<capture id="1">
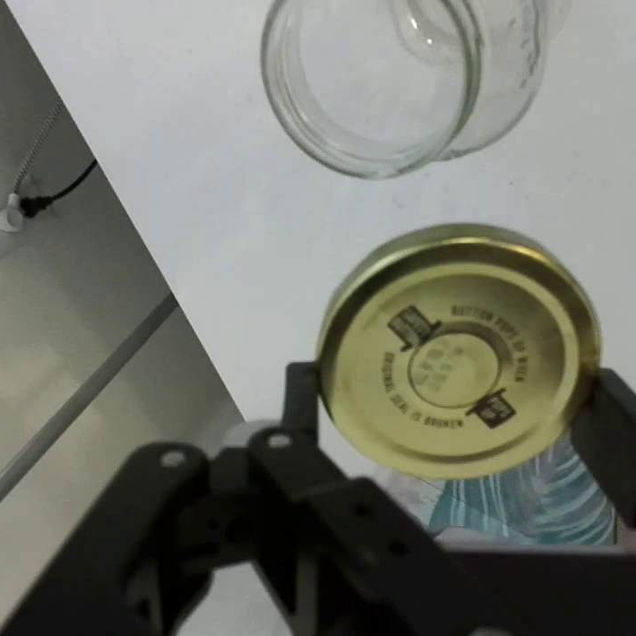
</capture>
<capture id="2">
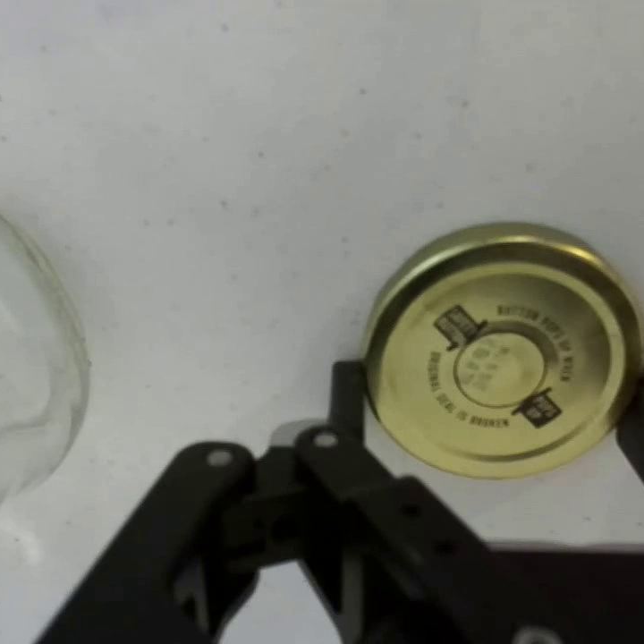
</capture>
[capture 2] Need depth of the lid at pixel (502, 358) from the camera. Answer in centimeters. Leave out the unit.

15.3

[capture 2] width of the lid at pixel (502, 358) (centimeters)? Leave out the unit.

6.4

